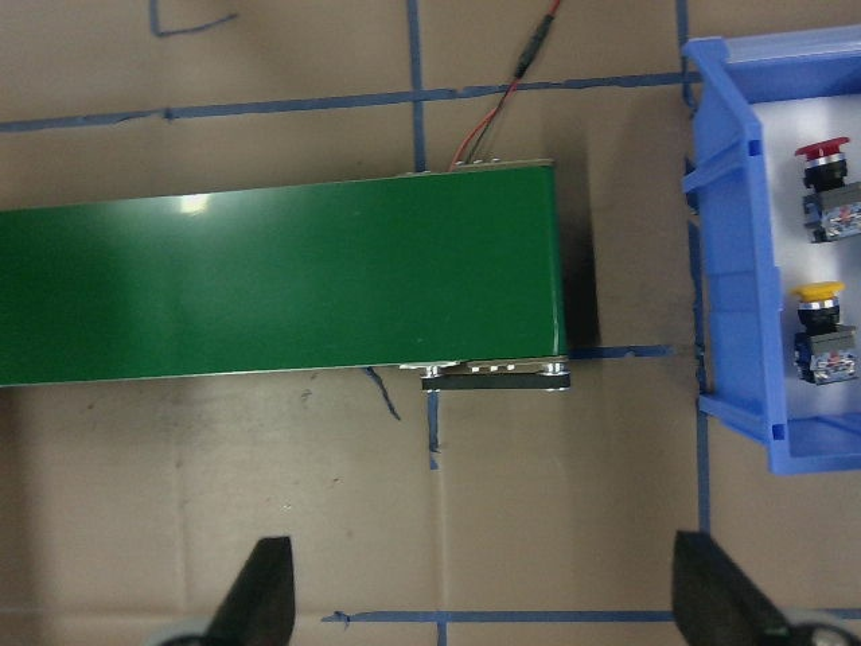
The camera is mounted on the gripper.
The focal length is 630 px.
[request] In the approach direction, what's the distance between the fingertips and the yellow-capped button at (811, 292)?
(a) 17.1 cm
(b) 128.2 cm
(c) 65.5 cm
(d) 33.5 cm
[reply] d
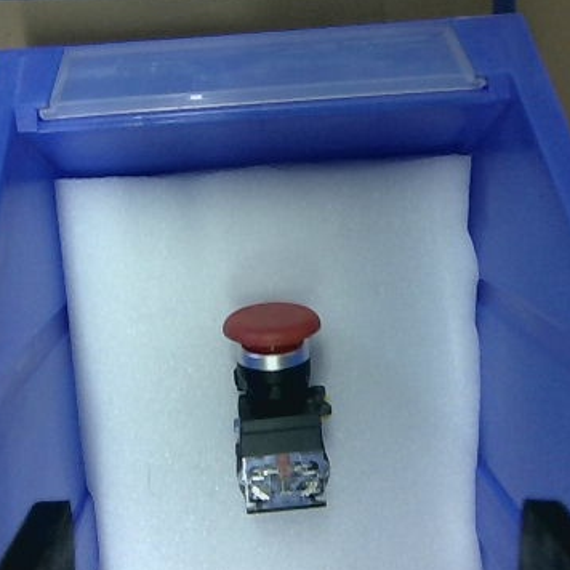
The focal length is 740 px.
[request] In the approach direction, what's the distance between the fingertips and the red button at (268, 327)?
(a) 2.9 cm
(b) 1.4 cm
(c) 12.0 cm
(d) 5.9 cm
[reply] c
